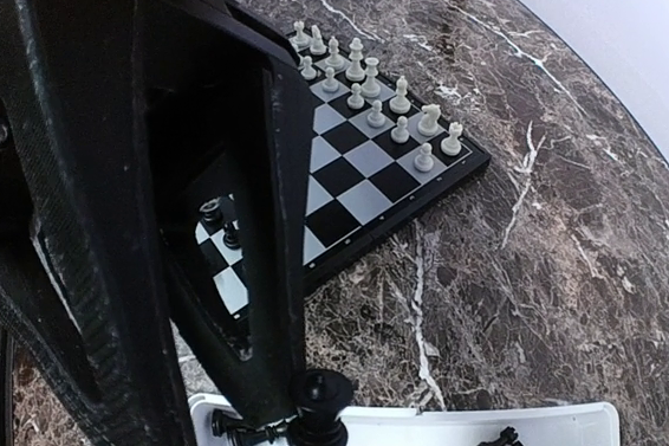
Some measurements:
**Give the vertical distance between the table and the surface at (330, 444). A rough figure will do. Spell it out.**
eighteen centimetres

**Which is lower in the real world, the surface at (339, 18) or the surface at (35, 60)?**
the surface at (339, 18)

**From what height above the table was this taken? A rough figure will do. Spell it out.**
twenty-seven centimetres

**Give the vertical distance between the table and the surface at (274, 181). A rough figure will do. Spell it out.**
twenty-one centimetres

